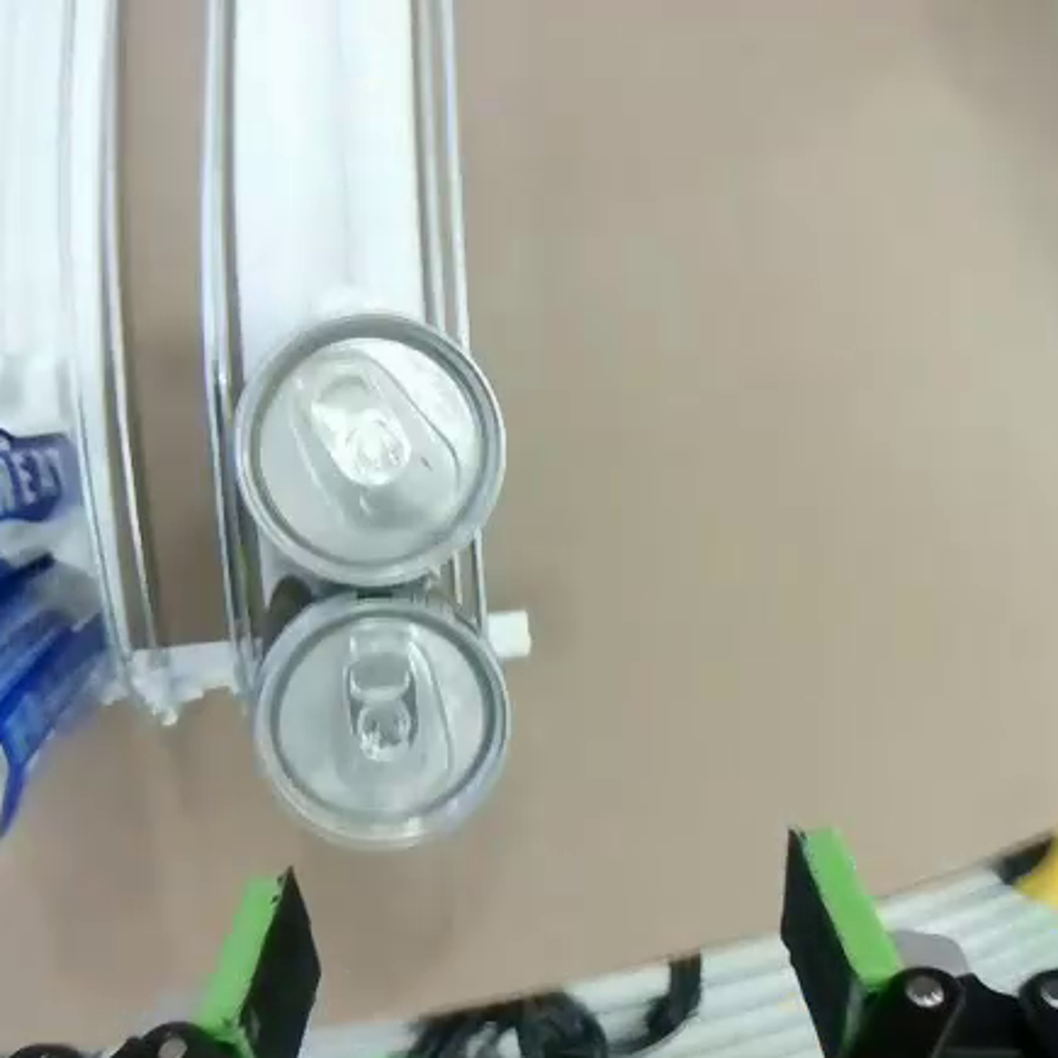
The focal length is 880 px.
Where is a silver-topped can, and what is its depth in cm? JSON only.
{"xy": [385, 711], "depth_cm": 18.1}
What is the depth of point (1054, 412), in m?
0.38
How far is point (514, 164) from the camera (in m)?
0.30
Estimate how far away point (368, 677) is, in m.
0.18
